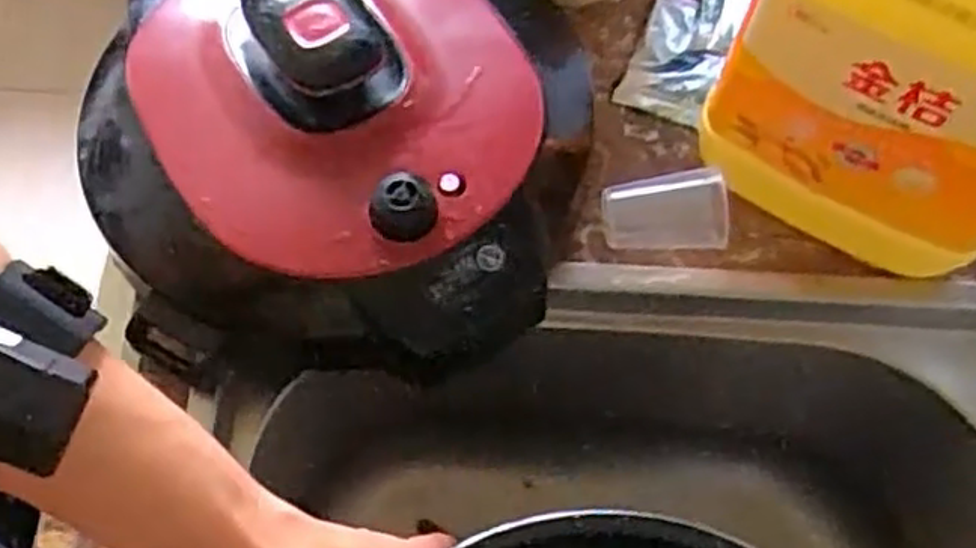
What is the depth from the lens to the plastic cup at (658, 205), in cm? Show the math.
Opposite edges: (600, 214), (729, 208)
Real size across the view ≈ 6.6 cm
Apparent size = √((729 - 600)² + (214 - 208)²) = 129 px
Focal length ≈ 940 px
Depth = focal length · real size / apparent size = 940 · 6.6 / 129 = 48.1 cm
